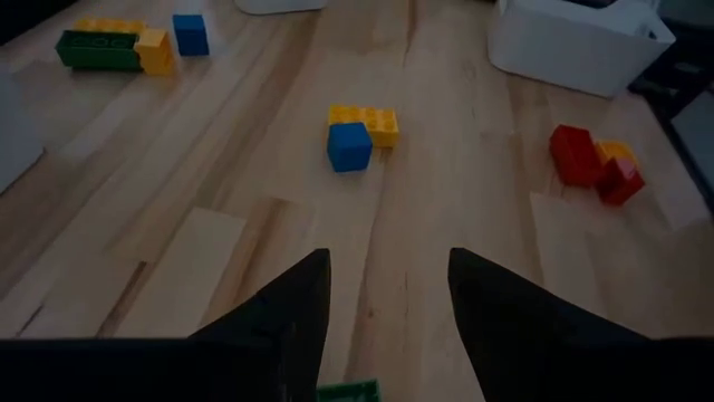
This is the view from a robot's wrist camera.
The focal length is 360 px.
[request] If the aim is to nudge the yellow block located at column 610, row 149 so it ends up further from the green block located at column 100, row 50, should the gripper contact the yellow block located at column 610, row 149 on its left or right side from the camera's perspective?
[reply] left
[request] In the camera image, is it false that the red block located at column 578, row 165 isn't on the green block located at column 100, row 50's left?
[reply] no
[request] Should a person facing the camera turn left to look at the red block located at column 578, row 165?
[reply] yes
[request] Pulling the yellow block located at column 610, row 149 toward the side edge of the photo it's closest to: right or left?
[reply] right
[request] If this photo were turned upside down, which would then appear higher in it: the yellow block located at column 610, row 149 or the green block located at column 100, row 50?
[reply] the yellow block
